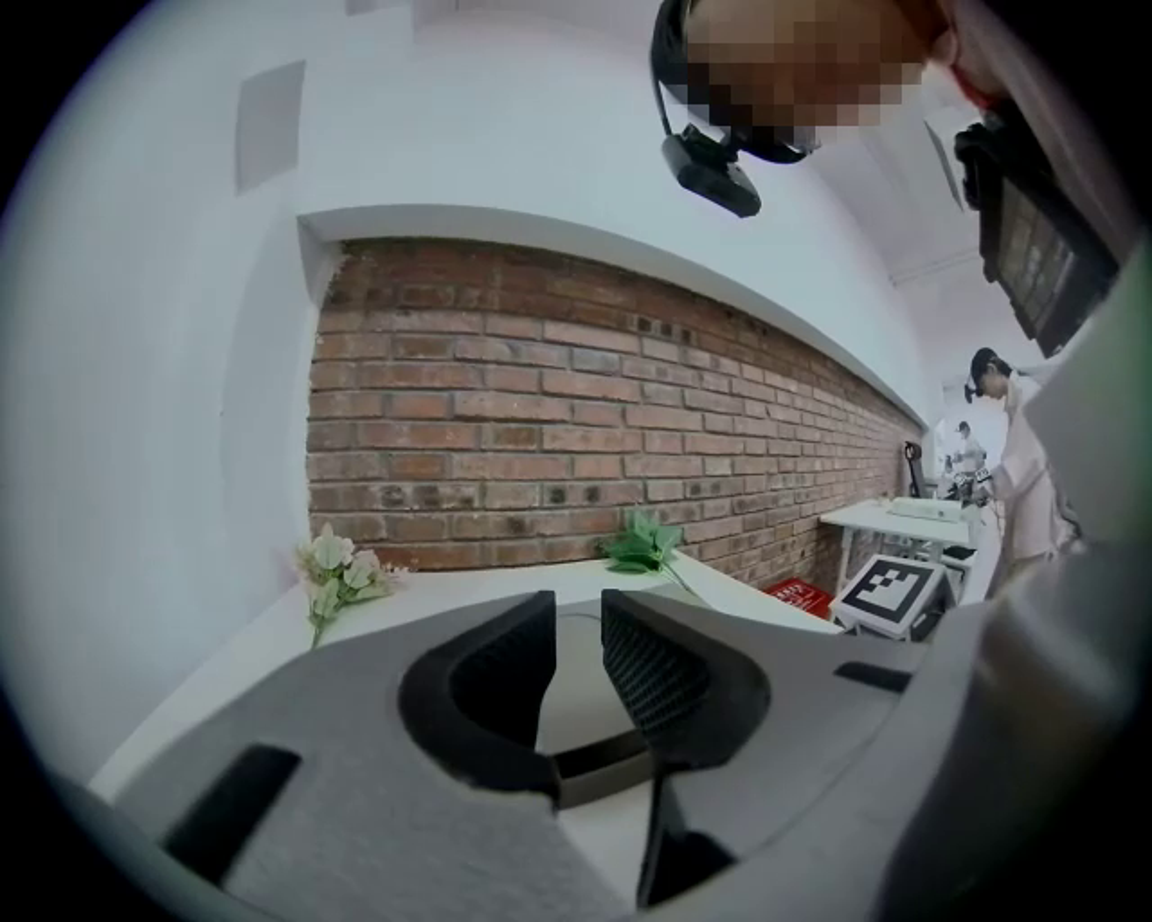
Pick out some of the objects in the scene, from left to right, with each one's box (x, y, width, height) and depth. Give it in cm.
1. white flower: [344, 551, 36, 38], 33.8 cm
2. green leafy plant: [599, 510, 96, 84], 50.7 cm
3. red sign: [763, 578, 70, 41], 74.4 cm

